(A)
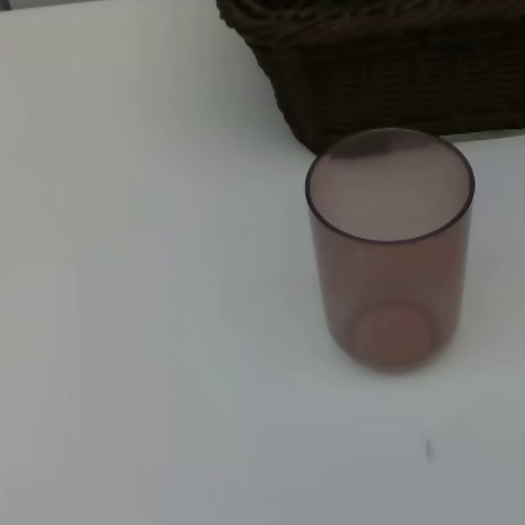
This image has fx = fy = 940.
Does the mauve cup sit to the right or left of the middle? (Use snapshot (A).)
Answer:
right
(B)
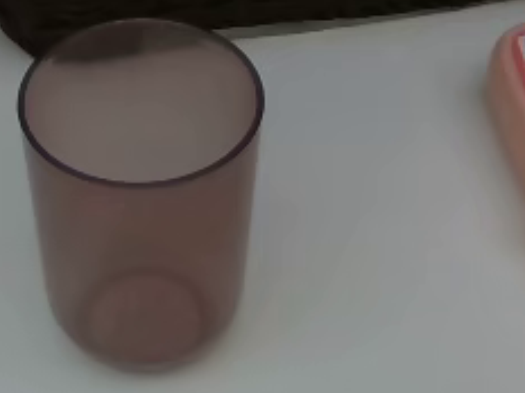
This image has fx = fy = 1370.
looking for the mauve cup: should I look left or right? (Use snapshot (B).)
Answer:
left
